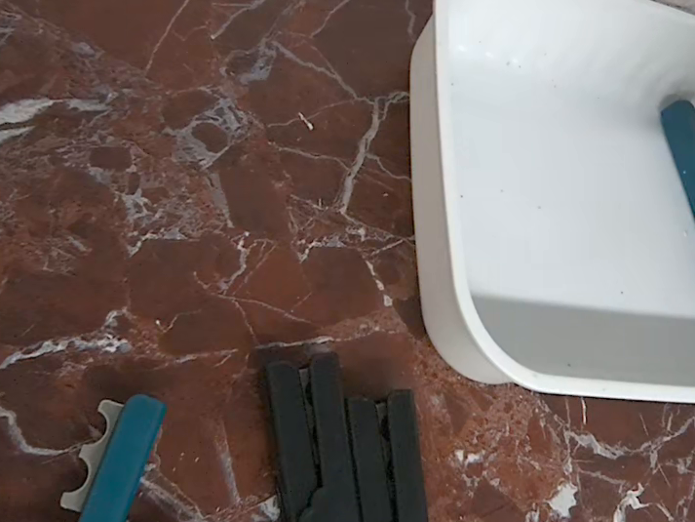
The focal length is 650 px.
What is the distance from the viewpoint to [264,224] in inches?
14.39

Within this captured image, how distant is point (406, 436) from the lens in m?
0.33

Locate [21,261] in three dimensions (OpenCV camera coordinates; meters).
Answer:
(-0.153, -0.001, 0.316)

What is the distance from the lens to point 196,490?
1.039ft

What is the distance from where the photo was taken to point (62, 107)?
34.3cm

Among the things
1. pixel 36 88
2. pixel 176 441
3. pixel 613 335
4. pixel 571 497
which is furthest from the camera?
pixel 613 335

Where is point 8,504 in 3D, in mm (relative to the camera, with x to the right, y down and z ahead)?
(-142, 95, 288)

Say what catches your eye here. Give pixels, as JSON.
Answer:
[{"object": "storage box", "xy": [603, 374]}]

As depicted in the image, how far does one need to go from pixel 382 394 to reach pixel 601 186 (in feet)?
0.73

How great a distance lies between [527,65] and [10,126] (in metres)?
0.34

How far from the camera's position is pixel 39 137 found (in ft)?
1.10

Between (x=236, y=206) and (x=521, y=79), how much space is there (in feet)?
0.76

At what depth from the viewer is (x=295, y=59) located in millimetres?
403

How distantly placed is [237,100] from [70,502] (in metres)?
0.21

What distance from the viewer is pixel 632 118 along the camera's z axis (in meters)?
0.49

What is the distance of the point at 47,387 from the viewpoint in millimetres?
305

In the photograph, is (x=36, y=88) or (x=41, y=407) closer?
(x=41, y=407)
